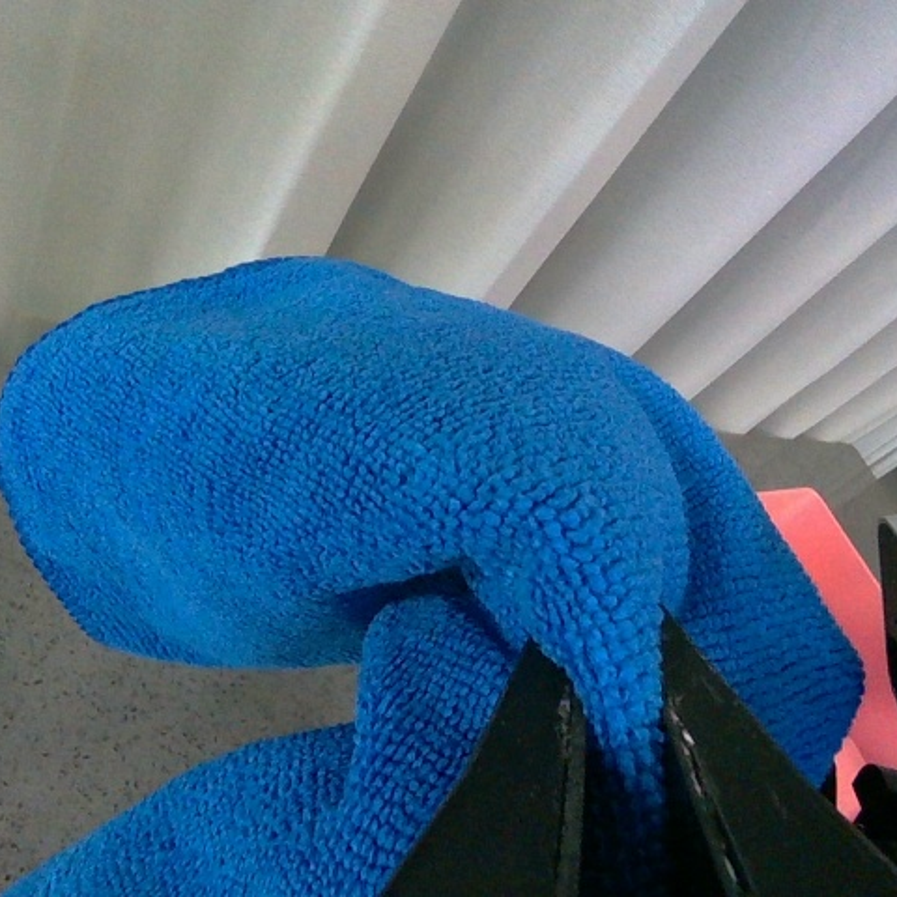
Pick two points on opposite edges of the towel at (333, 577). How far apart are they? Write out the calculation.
Real size: about 14.6 cm
Edges: (43, 577), (808, 577)
Apparent size = 808 - 43 = 765 px
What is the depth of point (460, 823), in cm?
6.2
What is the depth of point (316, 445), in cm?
10.1
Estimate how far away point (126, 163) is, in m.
0.394
